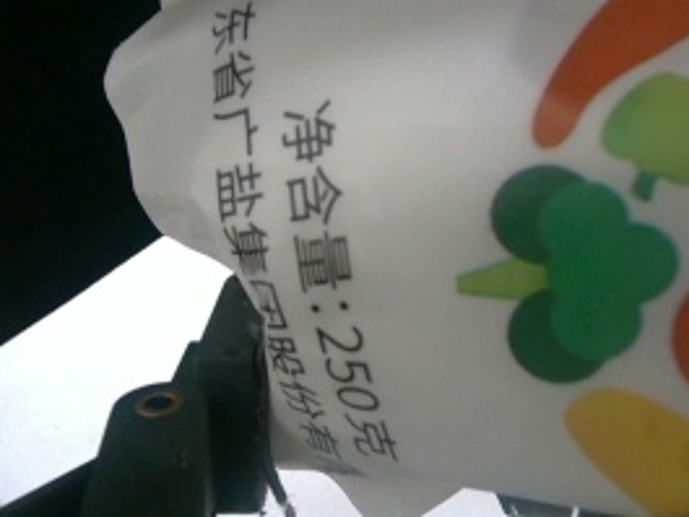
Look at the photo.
How far does the camera sit from the bag @ <552, 227>? Answer: ~5.5cm
How far does the camera sit from the surface at <3, 440>? Answer: ~27.5cm
How far does the camera sit from the surface at <118, 375>? Answer: ~30.3cm
How far does the camera sit from the surface at <568, 455>? Answer: ~6.1cm
How far does the camera sit from the surface at <157, 466>? Answer: ~6.2cm
How far does the camera sit from the surface at <84, 118>? Answer: ~96.0cm
distance the surface at <157, 466> and the bag @ <552, 227> Answer: ~4.9cm
Check if the surface at <9, 214> is closer to camera than the surface at <484, 344>. True or false? Answer: false
